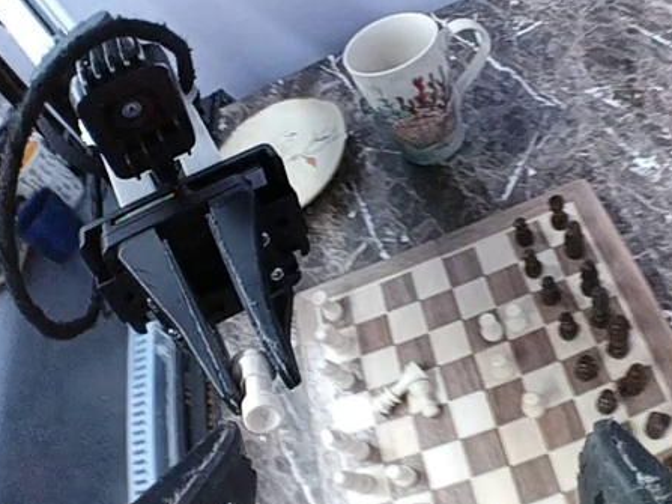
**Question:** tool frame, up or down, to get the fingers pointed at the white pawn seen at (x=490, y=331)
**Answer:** down

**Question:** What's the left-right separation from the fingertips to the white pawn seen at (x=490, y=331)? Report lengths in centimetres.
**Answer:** 5.6 centimetres to the right

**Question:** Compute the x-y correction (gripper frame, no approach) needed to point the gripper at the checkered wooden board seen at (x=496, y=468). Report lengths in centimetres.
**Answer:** 5.6 centimetres to the right / 22.3 centimetres down

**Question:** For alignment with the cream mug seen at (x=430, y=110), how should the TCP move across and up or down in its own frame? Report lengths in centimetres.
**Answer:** 1.3 centimetres to the right / 5.3 centimetres down

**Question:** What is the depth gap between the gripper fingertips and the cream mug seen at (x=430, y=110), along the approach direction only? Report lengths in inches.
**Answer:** 16.1 inches

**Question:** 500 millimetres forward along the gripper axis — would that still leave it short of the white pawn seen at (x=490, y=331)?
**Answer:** no

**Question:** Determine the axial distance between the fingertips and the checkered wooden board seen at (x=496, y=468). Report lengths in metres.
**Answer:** 0.143 metres

